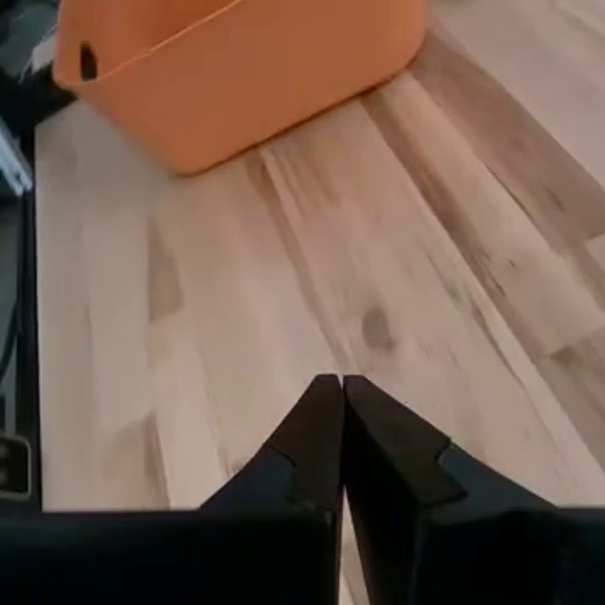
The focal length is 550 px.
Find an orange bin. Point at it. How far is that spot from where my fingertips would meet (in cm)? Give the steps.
Where the fingertips would meet: pixel (347, 396), depth ≈ 10.9 cm
Orange bin: pixel (204, 73), depth ≈ 37.2 cm
Ahead = object depth − fingertip depth = 37.2 − 10.9 = 26.3 cm
Right of the fingertips ≈ -7.2 cm
Down from the fingertips ≈ -17.6 cm
Straight-line distance = √(ahead² + right² + down²) = √(26.3² + (-7.2)² + (-17.6)²) = 32.5 cm
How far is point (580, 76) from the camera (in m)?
0.358
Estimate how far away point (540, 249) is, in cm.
31.1
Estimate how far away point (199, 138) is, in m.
0.412
